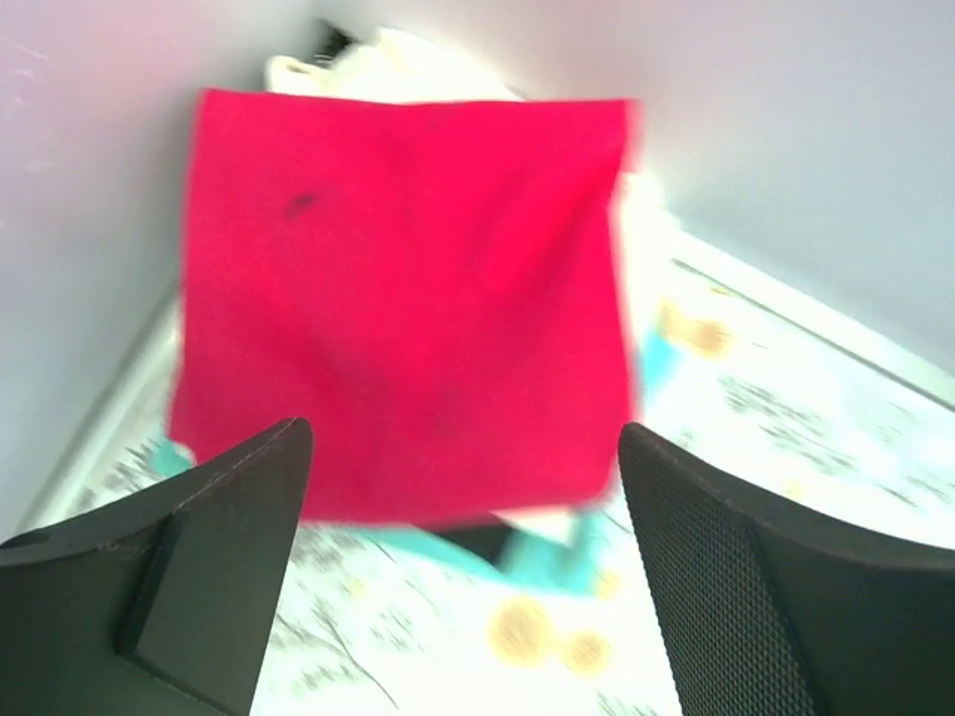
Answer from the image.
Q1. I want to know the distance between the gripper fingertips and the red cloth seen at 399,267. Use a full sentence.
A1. Distance from the claw tips to the red cloth seen at 399,267 is estimated at 0.161 metres.

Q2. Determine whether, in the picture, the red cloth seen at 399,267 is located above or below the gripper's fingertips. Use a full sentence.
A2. In the picture, the red cloth seen at 399,267 is above the gripper's fingertips.

